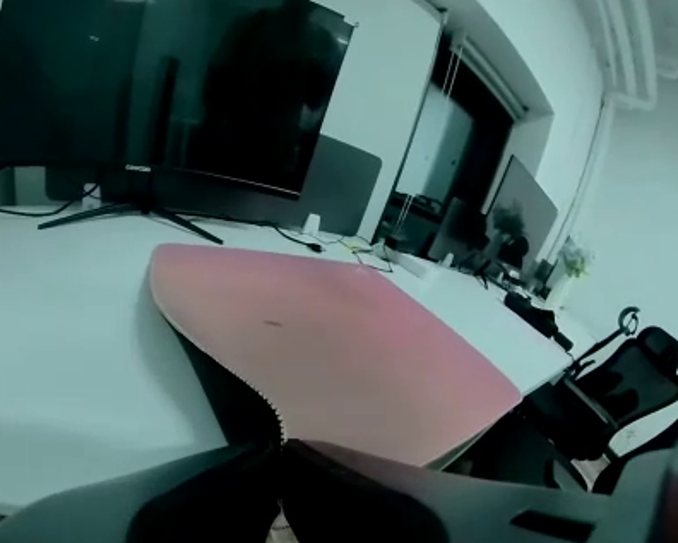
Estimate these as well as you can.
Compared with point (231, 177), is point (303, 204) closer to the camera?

No

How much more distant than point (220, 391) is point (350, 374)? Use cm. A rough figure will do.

8 cm

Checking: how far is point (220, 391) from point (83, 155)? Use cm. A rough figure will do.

50 cm

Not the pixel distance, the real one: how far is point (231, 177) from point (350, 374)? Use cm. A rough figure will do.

42 cm

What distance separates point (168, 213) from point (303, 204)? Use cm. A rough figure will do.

35 cm

